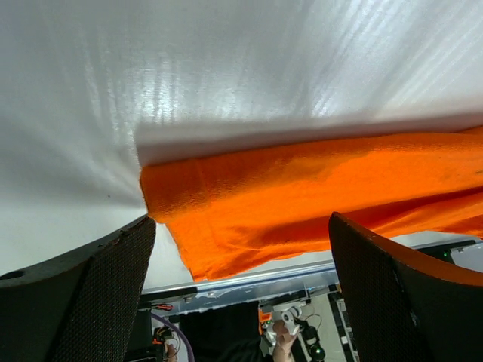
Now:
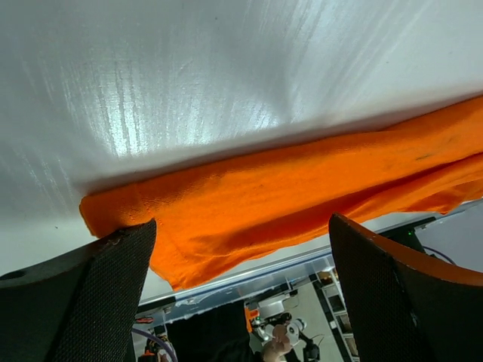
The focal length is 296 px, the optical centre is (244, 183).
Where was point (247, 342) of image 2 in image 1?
[258, 343]
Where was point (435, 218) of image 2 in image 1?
[474, 242]
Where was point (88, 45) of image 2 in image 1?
out of view
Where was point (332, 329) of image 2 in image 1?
[343, 345]
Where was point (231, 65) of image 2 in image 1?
[319, 33]
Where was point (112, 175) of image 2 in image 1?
[173, 143]
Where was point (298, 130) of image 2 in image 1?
[363, 118]
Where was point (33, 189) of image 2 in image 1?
[99, 149]
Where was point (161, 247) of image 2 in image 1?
[200, 229]
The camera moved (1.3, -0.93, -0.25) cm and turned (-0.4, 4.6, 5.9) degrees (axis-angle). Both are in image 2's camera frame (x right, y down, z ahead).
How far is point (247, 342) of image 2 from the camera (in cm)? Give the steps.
Same point in image 1: (258, 343)
Lens distortion: small
With the camera's turn undone = (258, 343) rotated by (0.4, -4.6, -5.9) degrees = (250, 339)
Shift in x = 250 − 247 = 3 px, too small to triangulate
Estimated depth ≈ 117.0 cm
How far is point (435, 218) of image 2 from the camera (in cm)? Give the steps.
Same point in image 1: (474, 242)
Lens distortion: small
With the camera's turn undone = (474, 242) rotated by (0.4, -4.6, -5.9) degrees = (442, 215)
Shift in x = 442 − 435 = 7 px, too small to triangulate
Estimated depth ≈ 69.1 cm
